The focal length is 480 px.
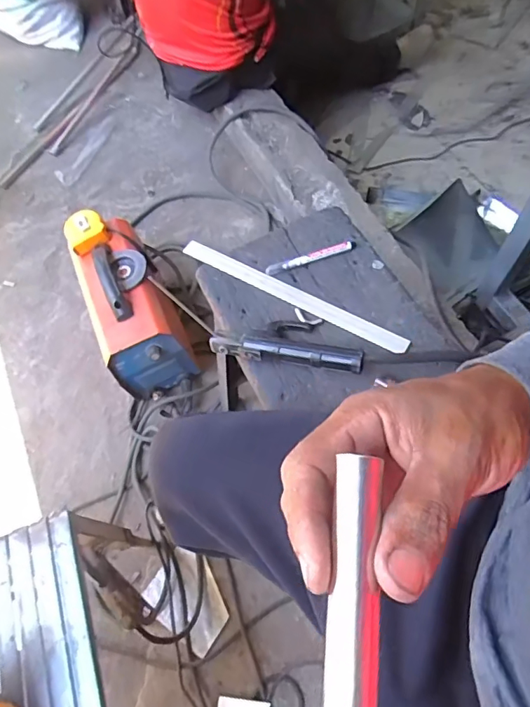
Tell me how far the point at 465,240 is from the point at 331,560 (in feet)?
4.449

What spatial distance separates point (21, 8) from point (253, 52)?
832 millimetres

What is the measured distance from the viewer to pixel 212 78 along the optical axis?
1220 mm

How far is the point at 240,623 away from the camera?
847 mm

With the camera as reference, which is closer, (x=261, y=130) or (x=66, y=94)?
(x=261, y=130)

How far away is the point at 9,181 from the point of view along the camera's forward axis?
53.82 inches

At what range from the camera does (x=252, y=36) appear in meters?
1.145

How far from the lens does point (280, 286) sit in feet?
2.238

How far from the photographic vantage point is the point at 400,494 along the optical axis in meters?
0.188

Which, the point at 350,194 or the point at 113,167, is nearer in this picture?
the point at 350,194

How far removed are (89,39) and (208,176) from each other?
711 millimetres

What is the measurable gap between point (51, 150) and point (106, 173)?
0.195m

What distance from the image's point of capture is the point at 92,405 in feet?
3.517

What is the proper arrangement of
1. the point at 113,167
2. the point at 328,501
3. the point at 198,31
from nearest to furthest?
the point at 328,501, the point at 198,31, the point at 113,167

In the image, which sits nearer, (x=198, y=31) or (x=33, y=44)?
(x=198, y=31)

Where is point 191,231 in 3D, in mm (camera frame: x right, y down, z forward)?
(-194, -324, 1277)

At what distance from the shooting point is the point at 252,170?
1290 millimetres

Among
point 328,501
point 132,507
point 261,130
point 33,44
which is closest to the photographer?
point 328,501

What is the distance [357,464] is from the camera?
7.37 inches

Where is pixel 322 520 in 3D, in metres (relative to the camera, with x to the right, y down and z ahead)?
(0.023, 0.065, 0.189)

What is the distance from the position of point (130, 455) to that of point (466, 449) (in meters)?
0.894

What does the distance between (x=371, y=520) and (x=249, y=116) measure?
4.186 feet

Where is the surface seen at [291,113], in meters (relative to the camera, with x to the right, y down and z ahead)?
(0.069, -0.611, 1.231)
